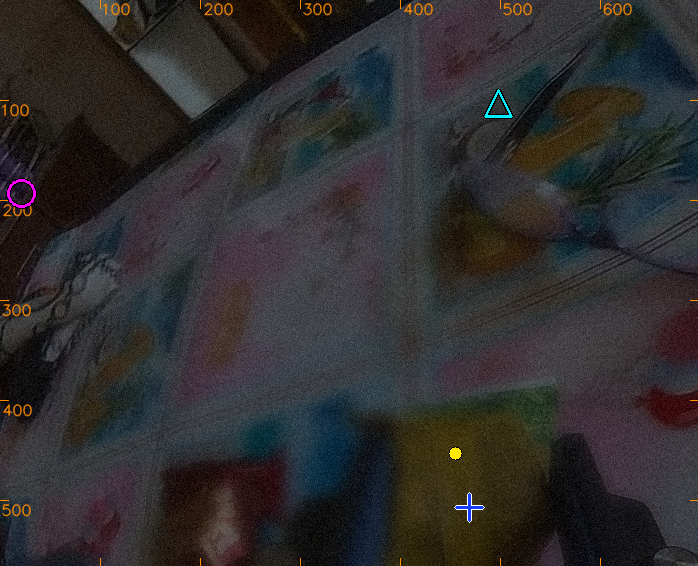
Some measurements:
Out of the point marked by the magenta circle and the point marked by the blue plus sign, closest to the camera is the point marked by the blue plus sign.
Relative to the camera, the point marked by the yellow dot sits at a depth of ten centimetres.
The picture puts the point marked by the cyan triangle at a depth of twenty-seven centimetres.
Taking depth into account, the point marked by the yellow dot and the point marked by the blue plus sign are one centimetre apart.
